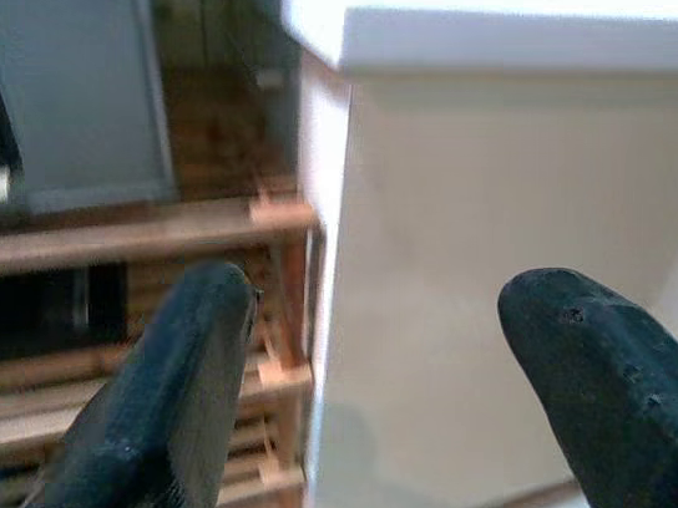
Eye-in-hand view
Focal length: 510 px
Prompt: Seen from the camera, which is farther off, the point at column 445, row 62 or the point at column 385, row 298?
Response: My answer is the point at column 385, row 298.

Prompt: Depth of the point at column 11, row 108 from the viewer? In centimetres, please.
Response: Looks like 30.4 cm.

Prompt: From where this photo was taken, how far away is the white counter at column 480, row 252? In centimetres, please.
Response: Estimated at 42.6 cm.

